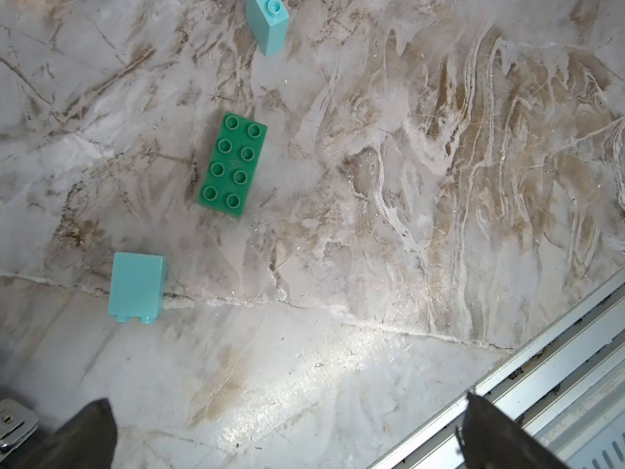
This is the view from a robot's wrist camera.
The forward offset of the little light-blue brick at <267, 15> from the gripper's fingertips along the approach axis is 20.5cm.
The left/right displacement of the little light-blue brick at <267, 15> relative to the tool tip is 1.3cm left.
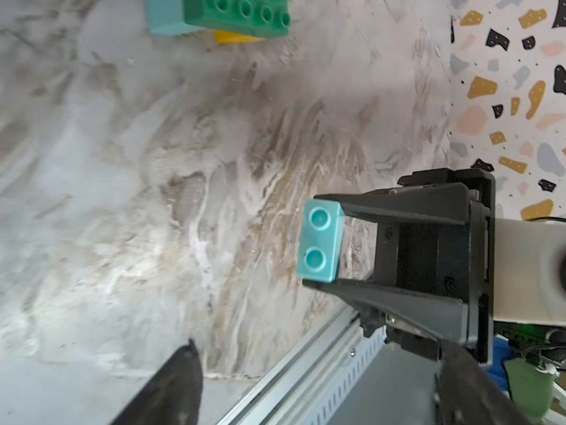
The forward offset of the small light-blue square lego brick at <321, 240> from the gripper's fingertips along the approach axis is 6.2cm.
